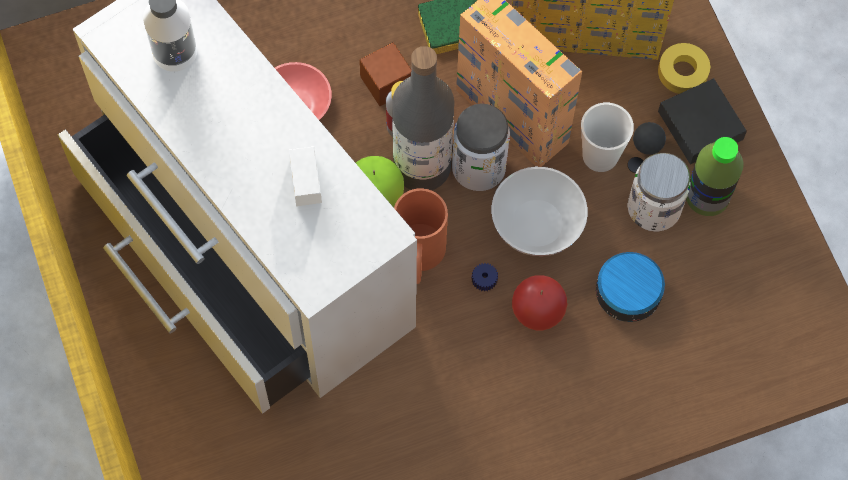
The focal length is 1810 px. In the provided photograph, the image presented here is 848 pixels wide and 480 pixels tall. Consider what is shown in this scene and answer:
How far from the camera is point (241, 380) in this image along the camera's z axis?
2.209 metres

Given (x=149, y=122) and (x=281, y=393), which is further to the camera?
(x=281, y=393)

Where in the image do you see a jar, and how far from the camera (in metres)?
[659, 192], 2.261 metres

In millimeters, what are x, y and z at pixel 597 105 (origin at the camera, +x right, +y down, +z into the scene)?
(222, -172, 2321)

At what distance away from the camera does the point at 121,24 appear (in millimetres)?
2130

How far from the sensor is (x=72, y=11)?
2.468 meters

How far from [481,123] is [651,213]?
0.246 meters

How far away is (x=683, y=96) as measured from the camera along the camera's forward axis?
7.859 ft

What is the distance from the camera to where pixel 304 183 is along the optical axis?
2024 mm

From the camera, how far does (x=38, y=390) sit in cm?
289.3

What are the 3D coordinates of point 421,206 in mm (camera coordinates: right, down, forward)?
(-3, -42, 2297)

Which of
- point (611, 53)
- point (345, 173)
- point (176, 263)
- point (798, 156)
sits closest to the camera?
point (345, 173)

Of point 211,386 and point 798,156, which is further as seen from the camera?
point 798,156

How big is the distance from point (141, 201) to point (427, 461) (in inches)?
19.79

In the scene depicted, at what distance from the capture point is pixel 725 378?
227.8cm

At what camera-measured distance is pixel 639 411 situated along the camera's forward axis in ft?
7.415

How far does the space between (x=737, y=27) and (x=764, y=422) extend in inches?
42.72

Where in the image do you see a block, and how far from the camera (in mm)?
(305, 176), 2027 mm

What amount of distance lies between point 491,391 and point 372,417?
15.3 centimetres
